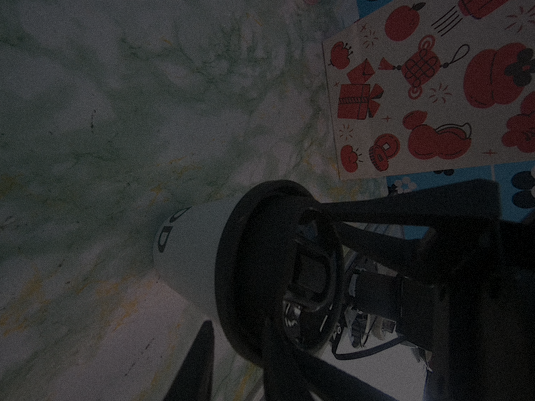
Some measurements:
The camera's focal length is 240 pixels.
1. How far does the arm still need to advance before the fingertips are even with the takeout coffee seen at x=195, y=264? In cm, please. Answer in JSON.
{"value_cm": 3.7}
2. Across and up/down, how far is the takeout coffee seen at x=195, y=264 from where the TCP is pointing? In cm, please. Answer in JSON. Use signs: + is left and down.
{"left_cm": 2.1, "down_cm": -0.1}
